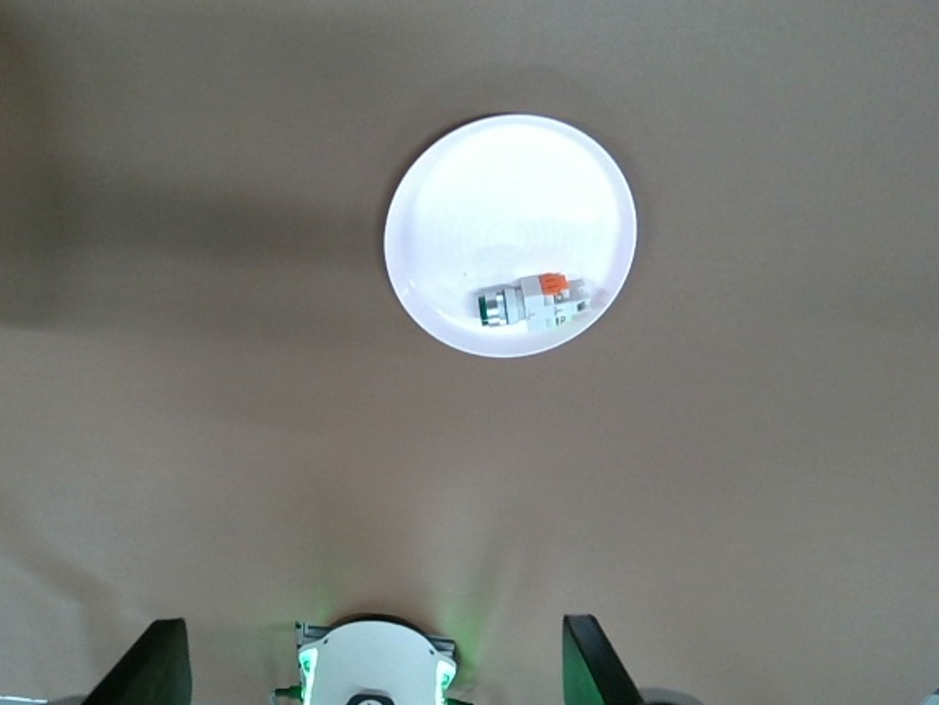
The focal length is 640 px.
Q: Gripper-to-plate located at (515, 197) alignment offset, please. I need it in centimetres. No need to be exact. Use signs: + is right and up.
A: 9, 17
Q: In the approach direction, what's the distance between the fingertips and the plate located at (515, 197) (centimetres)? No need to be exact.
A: 32
